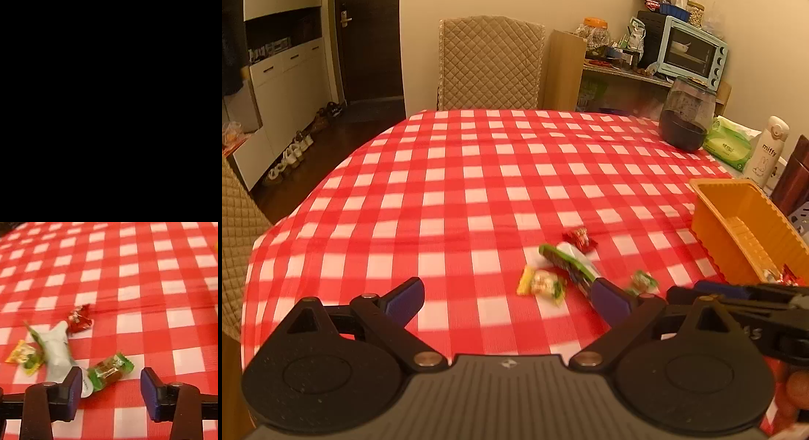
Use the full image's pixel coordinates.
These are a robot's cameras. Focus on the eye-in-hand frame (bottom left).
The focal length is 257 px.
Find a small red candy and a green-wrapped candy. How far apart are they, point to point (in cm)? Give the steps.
Small red candy: pixel (80, 318), depth ≈ 28.0 cm
Green-wrapped candy: pixel (111, 371), depth ≈ 22.2 cm
Gap in the image plane ≈ 5.6 cm
Depth gap = 28.0 − 22.2 = 5.8 cm
Straight-line distance = √(gap in the image plane² + depth gap²) = √(5.6² + 5.8²) = 8.1 cm
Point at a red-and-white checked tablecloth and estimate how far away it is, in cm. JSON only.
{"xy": [132, 267], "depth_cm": 35.7}
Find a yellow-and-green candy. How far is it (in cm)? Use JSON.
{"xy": [24, 357], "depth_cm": 25.6}
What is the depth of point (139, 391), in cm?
21.6
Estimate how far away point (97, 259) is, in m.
0.39
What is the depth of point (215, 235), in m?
0.38
